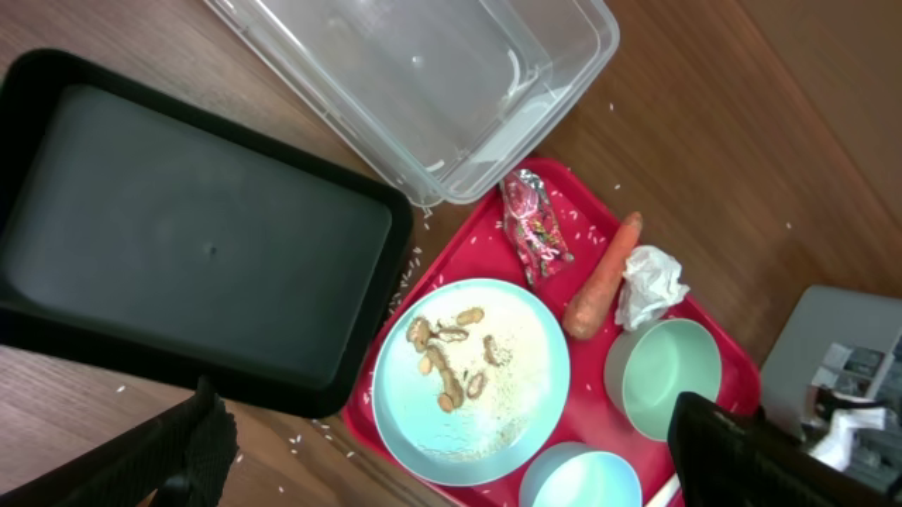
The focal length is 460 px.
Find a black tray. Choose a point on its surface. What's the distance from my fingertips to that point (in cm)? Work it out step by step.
Where the fingertips would meet: at (447, 416), depth ≈ 9.5 cm
Black tray: at (205, 251), depth ≈ 34.5 cm
Forward = object depth - fingertip depth = 34.5 - 9.5 = 25.0 cm
Right of the fingertips ≈ -18.6 cm
Down from the fingertips ≈ -3.6 cm
Straight-line distance = √(forward² + right² + down²) = √(25.0² + (-18.6)² + (-3.6)²) = 31.4 cm
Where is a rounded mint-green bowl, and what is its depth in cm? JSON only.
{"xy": [663, 364], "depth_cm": 47.8}
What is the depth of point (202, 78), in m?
0.339
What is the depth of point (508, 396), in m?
0.424
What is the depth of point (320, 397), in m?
0.372
